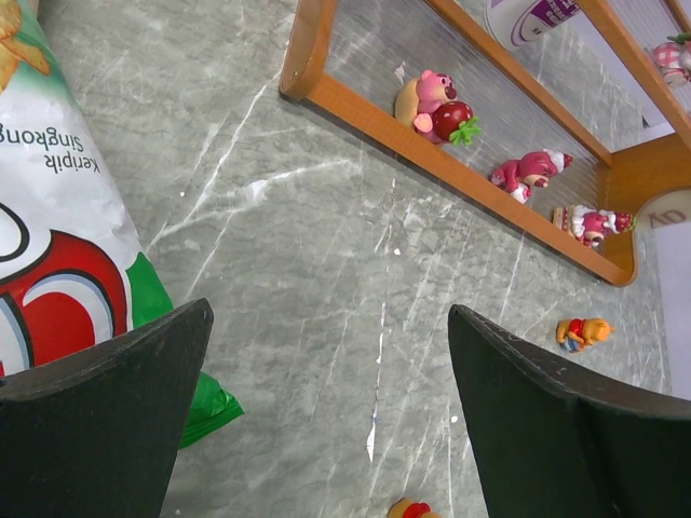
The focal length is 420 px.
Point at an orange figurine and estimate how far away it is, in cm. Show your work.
Position in the image: (579, 334)
Edges: (583, 320), (587, 346)
Size in pixels = sqrt((587 - 583)**2 + (346 - 320)**2) = 26 px
Actual size ~ 2.8 cm
Distance = focal length * actual size / size in pixels = 420 * 2.8 / 26 = 45.2 cm
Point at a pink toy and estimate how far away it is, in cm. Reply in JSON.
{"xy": [588, 226], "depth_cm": 45.7}
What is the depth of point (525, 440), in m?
0.085
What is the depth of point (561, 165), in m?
0.387
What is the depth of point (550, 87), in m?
0.555
